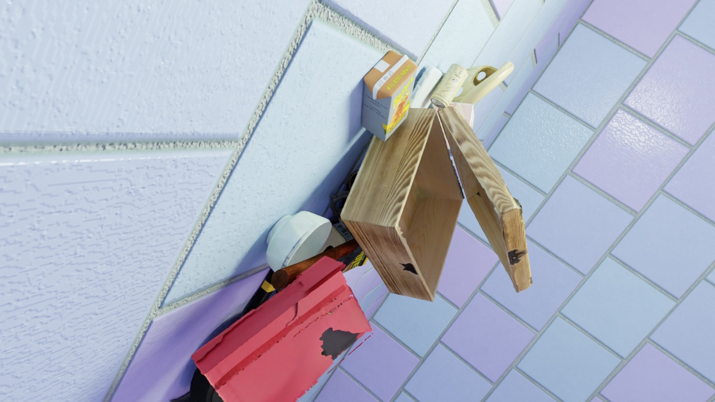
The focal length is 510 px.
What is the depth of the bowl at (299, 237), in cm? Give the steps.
Endpoints: (266, 251), (331, 224)
Actual size ≈ 10.8 cm
Size in the image = √((331 − 266)² + (251 − 224)²) = 70 px
Depth = focal length × actual size ÷ size in the image = 510 × 10.8 ÷ 70 = 78.7 cm
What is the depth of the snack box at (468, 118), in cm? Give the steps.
Endpoints: (473, 104), (448, 150)
Actual size ≈ 10.6 cm
Size in the image = √((473 − 448)² + (150 − 104)²) = 52 px
Depth = focal length × actual size ÷ size in the image = 510 × 10.6 ÷ 52 = 104.0 cm
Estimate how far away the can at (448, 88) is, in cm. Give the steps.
Endpoints: (461, 66), (435, 107)
Actual size ≈ 9.3 cm
Size in the image = √((461 − 435)² + (107 − 66)²) = 49 px
Depth = focal length × actual size ÷ size in the image = 510 × 9.3 ÷ 49 = 96.8 cm
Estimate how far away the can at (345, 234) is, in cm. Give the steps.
Endpoints: (332, 222), (364, 264)
Actual size ≈ 10.9 cm
Size in the image = √((364 − 332)² + (264 − 222)²) = 53 px
Depth = focal length × actual size ÷ size in the image = 510 × 10.9 ÷ 53 = 104.9 cm
